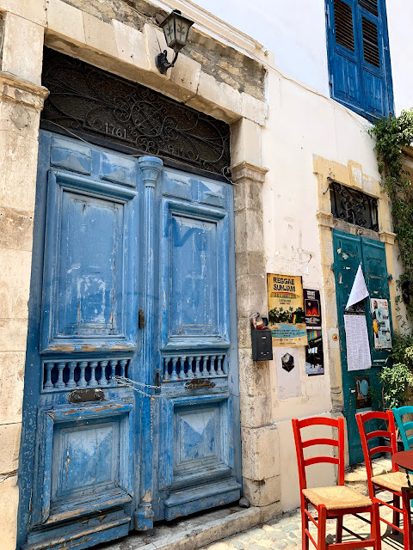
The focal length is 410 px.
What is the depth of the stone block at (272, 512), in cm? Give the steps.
Edge pixels: (260, 516), (281, 509)
Physical size ~ 18.5 cm
Size in the image = sqrt((281 - 260)**2 + (516 - 509)**2) = 22 px
Distance = focal length * physical size / size in the image = 410 * 18.5 / 22 = 344.8 cm
